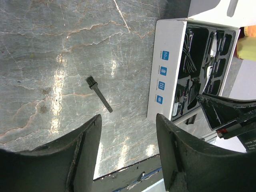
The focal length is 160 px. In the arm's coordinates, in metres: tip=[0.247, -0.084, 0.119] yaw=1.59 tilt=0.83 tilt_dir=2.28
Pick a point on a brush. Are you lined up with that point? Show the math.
Brush: pixel (99, 94)
Going straight down, the gripper lands at: (79, 87)
Error right in the image ≈ 0.030 m
Error up in the image ≈ -0.019 m
Image right, in the arm's axes = (cos(yaw), sin(yaw)) = (cos(1.59), sin(1.59)) = (-0.019, 1.000)
Image up, in the arm's axes = (-sin(yaw), cos(yaw)) = (-1.000, -0.019)
Move = error right × image right + error up × image up = 0.030 × (-0.019, 1.000) + (-0.019) × (-1.000, -0.019) = (0.018, 0.030) m
New position = tip + move = (0.247, -0.084) + (0.018, 0.030) = (0.265, -0.054) m
Distance to move = √(0.018² + 0.030²) = 0.035 m
Lined up (within 0.02 m)? 0.035 ≥ 0.02, so no
